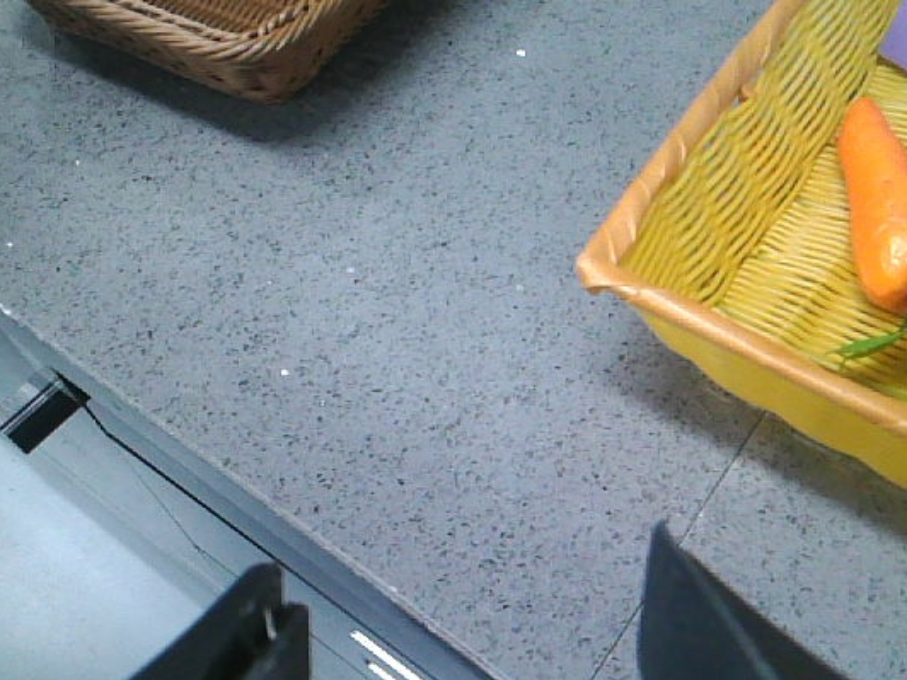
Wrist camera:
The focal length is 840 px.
[request] Suppose the image is mirrored across its vertical midline. Is the carrot located at (906, 239) then right or left of centre?
[reply] Left
[request] Which half of the photo could you skip when looking for the carrot located at (906, 239), left or right?
[reply] Left
